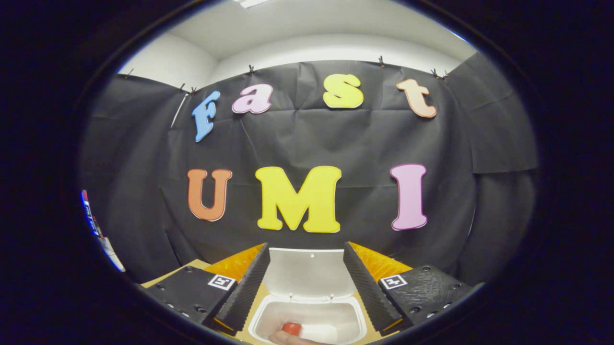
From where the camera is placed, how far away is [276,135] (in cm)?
61.1

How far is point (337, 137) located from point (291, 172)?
9.45 inches

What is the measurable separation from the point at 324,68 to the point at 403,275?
90.9cm

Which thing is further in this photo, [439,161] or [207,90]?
[207,90]

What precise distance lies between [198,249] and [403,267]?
1.000 m

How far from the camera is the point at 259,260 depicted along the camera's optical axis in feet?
0.361

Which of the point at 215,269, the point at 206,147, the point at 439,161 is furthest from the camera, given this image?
the point at 206,147

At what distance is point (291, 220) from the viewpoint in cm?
58.5

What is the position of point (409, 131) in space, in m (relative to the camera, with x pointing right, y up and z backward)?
(0.436, 0.226, -0.530)

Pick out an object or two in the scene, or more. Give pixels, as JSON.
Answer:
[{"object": "can", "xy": [290, 328]}]

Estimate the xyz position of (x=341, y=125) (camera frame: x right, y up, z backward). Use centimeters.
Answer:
(13.5, 24.1, -58.7)

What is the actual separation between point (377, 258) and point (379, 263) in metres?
0.011

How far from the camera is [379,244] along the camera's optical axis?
1.701 feet

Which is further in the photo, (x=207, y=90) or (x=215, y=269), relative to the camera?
(x=207, y=90)

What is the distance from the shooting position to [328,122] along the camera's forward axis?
59.3cm

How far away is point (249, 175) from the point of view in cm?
62.3

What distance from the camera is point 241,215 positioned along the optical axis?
614 mm

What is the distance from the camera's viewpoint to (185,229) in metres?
0.637
